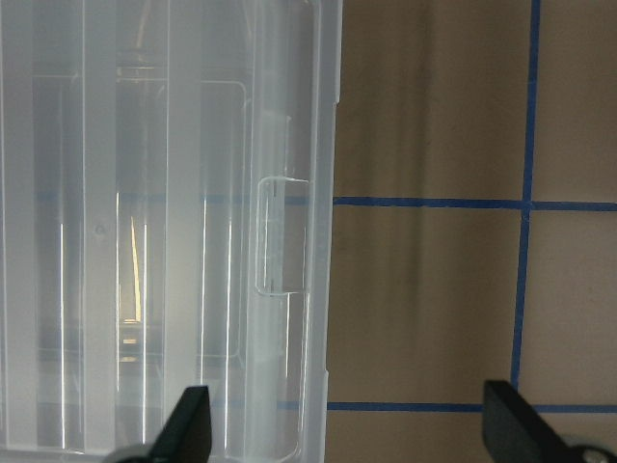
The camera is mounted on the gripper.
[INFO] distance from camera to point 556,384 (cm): 52.9
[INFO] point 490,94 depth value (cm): 49.7
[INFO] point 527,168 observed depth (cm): 50.5
